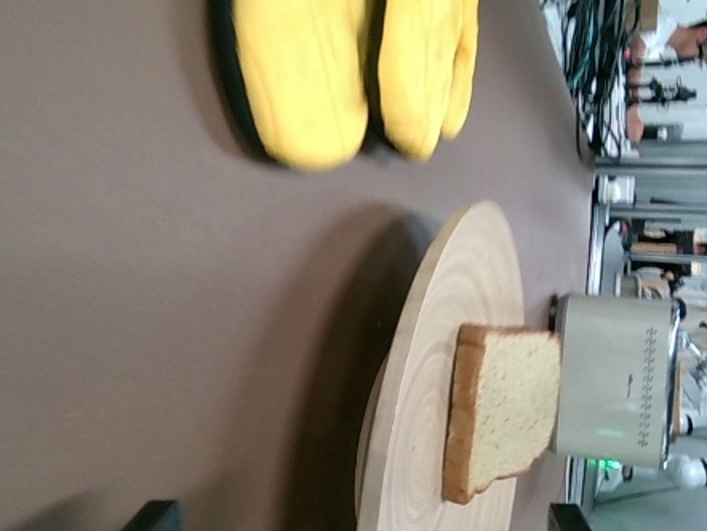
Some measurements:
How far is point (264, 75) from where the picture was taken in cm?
Roughly 19.1 centimetres from the viewpoint.
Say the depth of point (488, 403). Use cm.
About 31.2 centimetres from the camera.
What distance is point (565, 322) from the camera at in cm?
90.1 centimetres from the camera.
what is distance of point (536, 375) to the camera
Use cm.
Point (536, 375) sits about 36.5 centimetres away.
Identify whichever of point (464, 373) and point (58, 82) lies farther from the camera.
The farther one is point (464, 373).
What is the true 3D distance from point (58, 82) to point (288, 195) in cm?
9.9 centimetres or so.
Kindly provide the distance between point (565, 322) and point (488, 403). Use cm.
It comes to 63.9 centimetres.
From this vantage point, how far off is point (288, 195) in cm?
Roughly 23.2 centimetres from the viewpoint.
